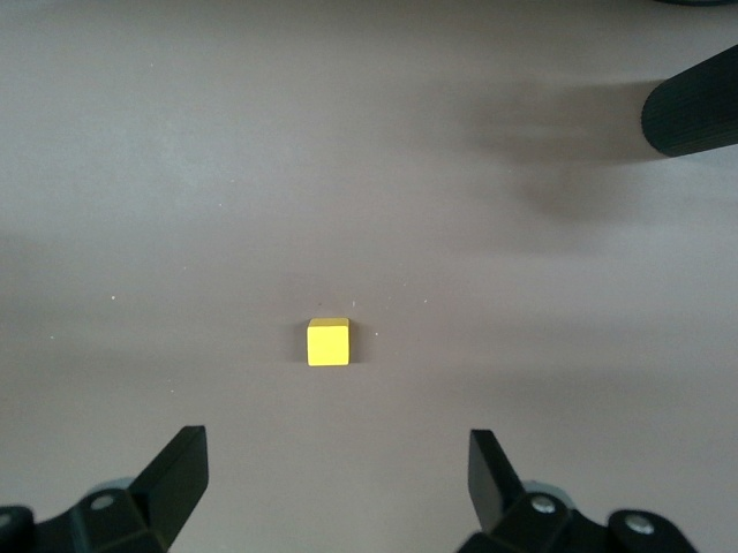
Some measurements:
Distance between the block at (326, 343) and the spot at (522, 256) please 27.5 centimetres.
How far do you reckon the spot at (76, 400) is from the spot at (449, 19)? 70.3 centimetres.
From this vantage point, how far off is the block at (326, 343)? 54.1 centimetres.
What is the Euclidean distance between the spot at (126, 278) and the spot at (89, 419)? 20.9 centimetres.
